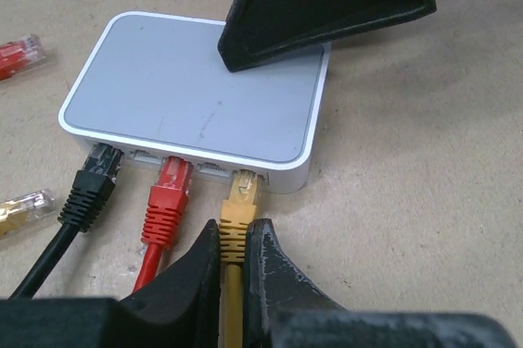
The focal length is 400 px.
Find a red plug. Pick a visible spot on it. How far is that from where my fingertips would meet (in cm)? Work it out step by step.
Where the fingertips would meet: at (241, 225), depth ≈ 14.8 cm
Red plug: at (168, 200), depth ≈ 14.6 cm
Forward = object depth - fingertip depth = 14.6 - 14.8 = -0.2 cm
Right of the fingertips ≈ -2.7 cm
Down from the fingertips ≈ -0.9 cm
Total distance = √(forward² + right² + down²) = √((-0.2)² + (-2.7)² + (-0.9)²) = 2.9 cm
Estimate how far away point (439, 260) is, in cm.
14.7
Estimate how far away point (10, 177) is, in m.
0.173
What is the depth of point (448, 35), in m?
0.199
